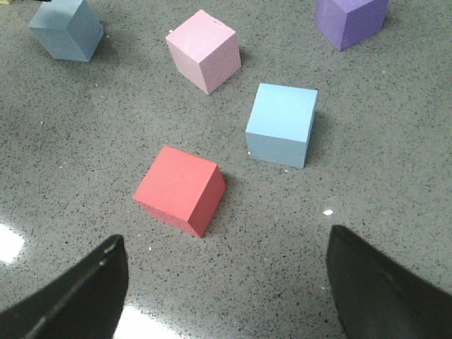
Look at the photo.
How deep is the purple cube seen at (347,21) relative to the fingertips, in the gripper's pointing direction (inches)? 13.1 in
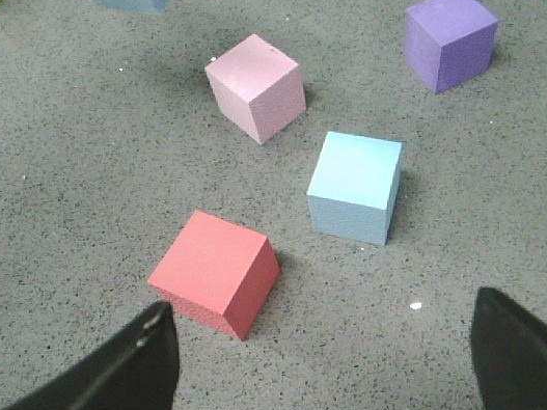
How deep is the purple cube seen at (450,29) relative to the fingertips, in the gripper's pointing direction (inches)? 14.8 in
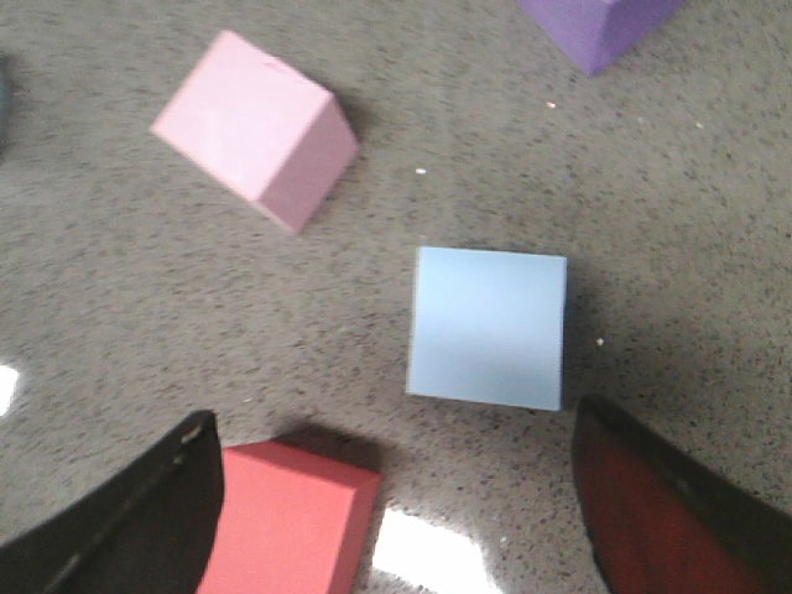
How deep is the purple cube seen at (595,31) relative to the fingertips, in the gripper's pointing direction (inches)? 8.1 in
